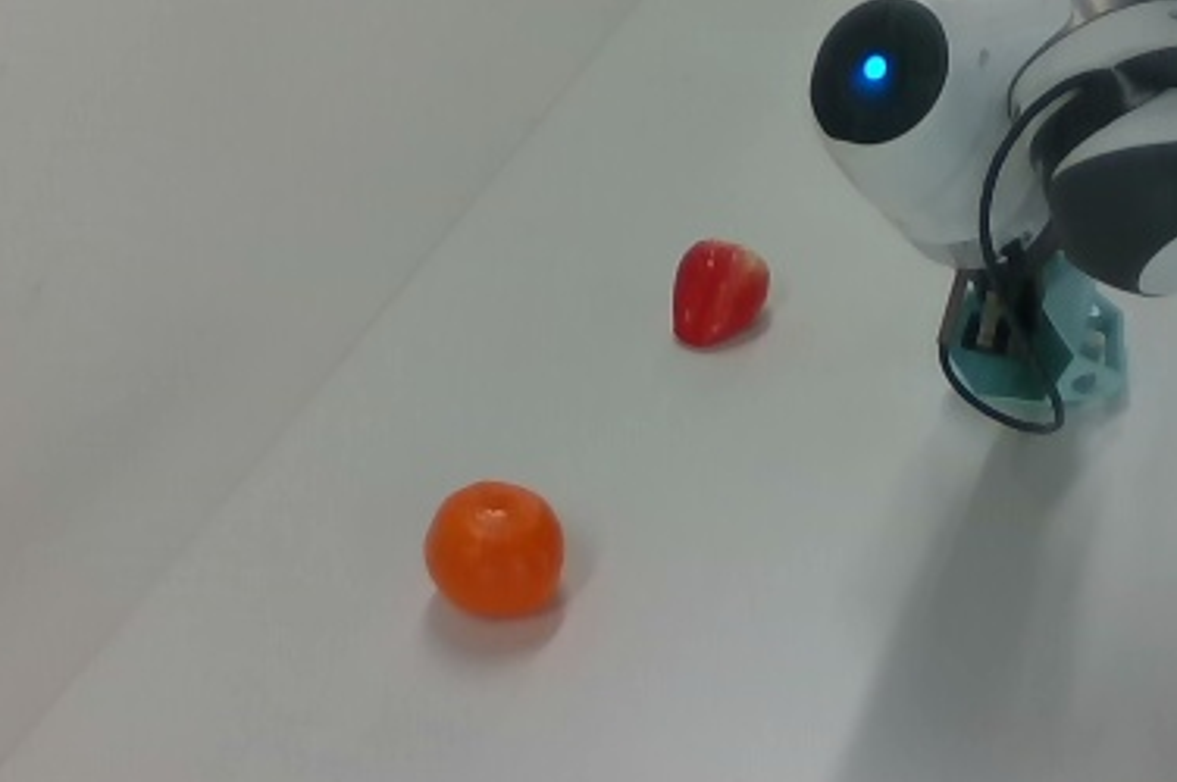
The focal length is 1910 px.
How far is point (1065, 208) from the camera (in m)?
0.849
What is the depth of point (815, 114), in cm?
86.7
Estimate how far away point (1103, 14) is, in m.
0.840
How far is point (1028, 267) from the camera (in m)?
1.018
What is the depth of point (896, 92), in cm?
83.5
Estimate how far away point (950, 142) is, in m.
0.849
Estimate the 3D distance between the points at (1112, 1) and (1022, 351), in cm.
29.4
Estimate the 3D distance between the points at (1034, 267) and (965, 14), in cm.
22.2
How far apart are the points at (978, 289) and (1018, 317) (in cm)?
6.9
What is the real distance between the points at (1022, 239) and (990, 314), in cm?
10.0
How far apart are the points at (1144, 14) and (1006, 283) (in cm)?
22.6
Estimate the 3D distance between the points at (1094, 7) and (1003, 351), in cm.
26.5
